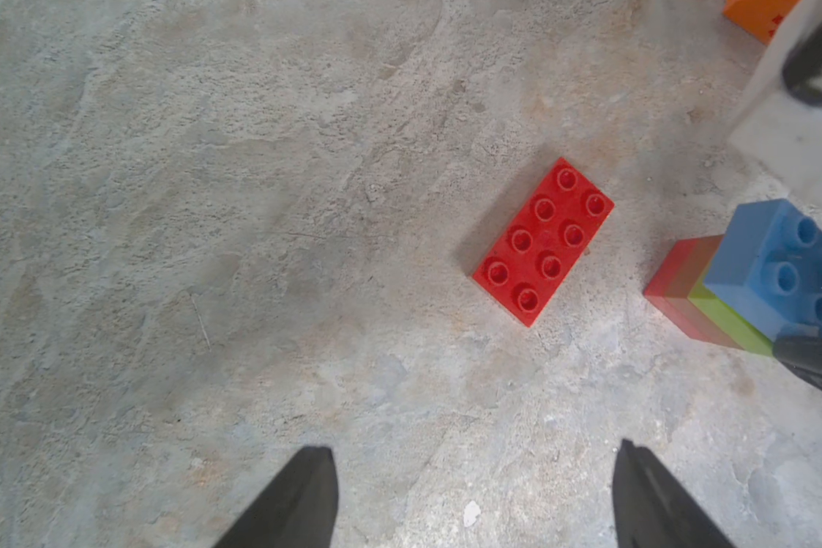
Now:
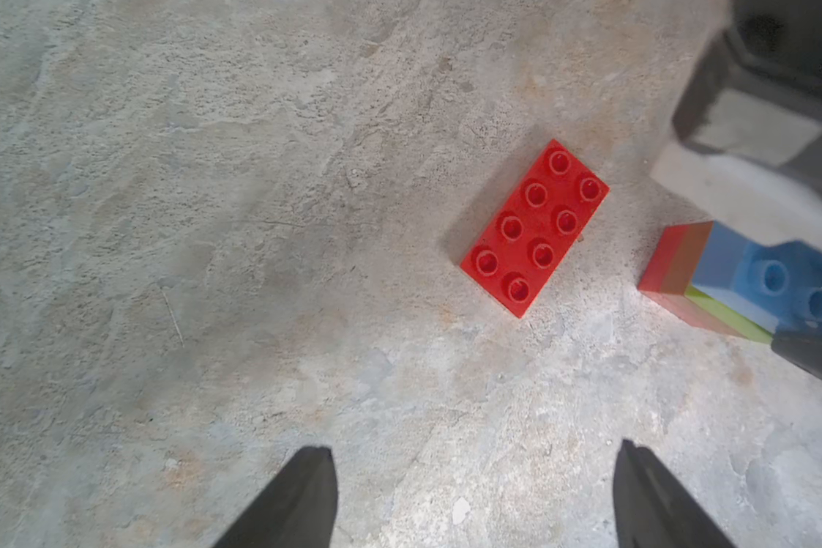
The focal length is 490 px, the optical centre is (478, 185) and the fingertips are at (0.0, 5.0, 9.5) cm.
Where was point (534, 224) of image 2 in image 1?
[542, 237]
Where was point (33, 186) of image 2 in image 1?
[74, 198]
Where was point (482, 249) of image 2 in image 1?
[493, 260]
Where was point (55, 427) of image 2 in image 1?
[90, 426]
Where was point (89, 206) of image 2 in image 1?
[125, 217]
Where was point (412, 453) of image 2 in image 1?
[425, 457]
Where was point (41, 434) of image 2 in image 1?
[76, 432]
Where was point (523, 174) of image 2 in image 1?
[532, 190]
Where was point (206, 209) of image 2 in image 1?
[234, 221]
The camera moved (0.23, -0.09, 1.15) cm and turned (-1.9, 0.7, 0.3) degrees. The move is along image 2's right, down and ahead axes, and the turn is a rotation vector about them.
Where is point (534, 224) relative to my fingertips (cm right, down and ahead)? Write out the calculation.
Same point in image 1: (542, 237)
Lens distortion: small
Without the rotation = (542, 237) rotated by (1.9, -0.7, -0.3) degrees = (536, 220)
Disparity in y = 220 - 224 = -4 px, too small to triangulate
Depth by eye ≈ 19.5 cm
Right of the camera = (x - centre x) * depth / focal length = (534 - 478) * 19.5 / 490 = 2.2 cm
Down from the camera = (y - centre y) * depth / focal length = (224 - 185) * 19.5 / 490 = 1.6 cm
From the fingertips = (right, down, depth) - fingertips = (2.2, 1.6, 19.5) - (0.0, 5.0, 9.5) = (2.2, -3.4, 10.0) cm
Between the fingers? no
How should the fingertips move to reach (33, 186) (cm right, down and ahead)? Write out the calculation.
Same point in image 1: (74, 198)
Lens distortion: small
Without the rotation = (74, 198) rotated by (1.9, -0.7, -0.3) degrees = (64, 184)
Disparity in x = 64 - 33 = 31 px
Pixels from centre = 64 - 478 = -414 px
Depth = (focal length * move right - pixels from centre * move ahead) / disparity = (490 * 0.23 - (-414) * 1.15) / 31 = (112.7 - (-476.1)) / 31 = 588.8 / 31 = 19.0 cm
Right of the camera = (x - centre x) * depth / focal length = (33 - 478) * 19.0 / 490 = -17.3 cm
Down from the camera = (y - centre y) * depth / focal length = (186 - 185) * 19.0 / 490 = 0.0 cm
From the fingertips = (right, down, depth) - fingertips = (-17.3, 0.0, 19.0) - (0.0, 5.0, 9.5) = (-17.3, -5.0, 9.5) cm
Between the fingers? no
